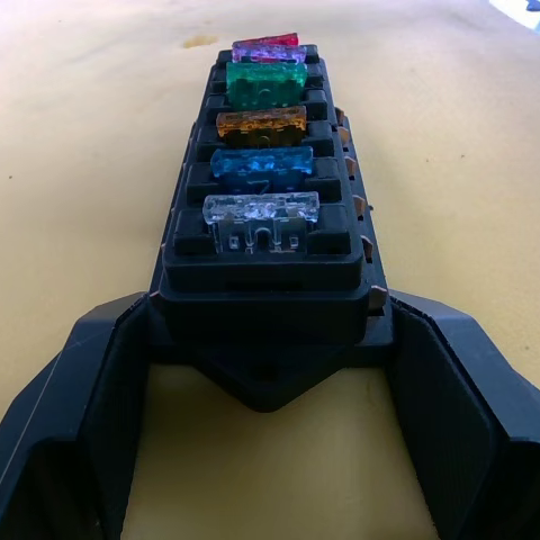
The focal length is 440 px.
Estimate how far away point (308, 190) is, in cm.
9.5
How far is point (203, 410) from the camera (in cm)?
8.8
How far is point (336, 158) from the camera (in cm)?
10.7
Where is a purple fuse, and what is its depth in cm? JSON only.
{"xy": [262, 53], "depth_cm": 13.1}
